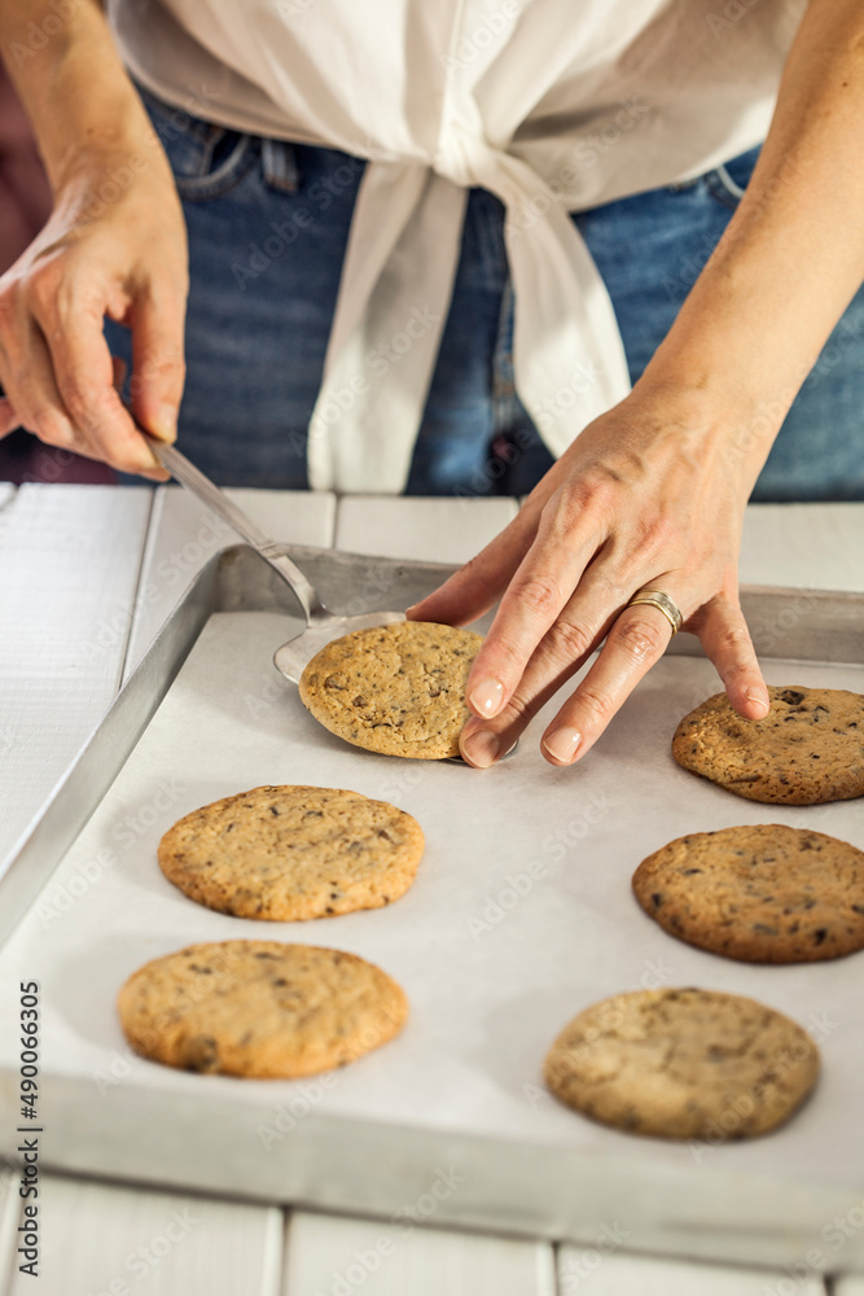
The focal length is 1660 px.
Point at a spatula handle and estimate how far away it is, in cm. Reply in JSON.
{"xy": [237, 524], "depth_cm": 70.4}
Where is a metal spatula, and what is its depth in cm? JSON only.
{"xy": [277, 561], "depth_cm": 69.6}
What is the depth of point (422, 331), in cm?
83.0
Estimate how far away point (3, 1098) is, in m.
0.484
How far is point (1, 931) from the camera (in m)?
0.528
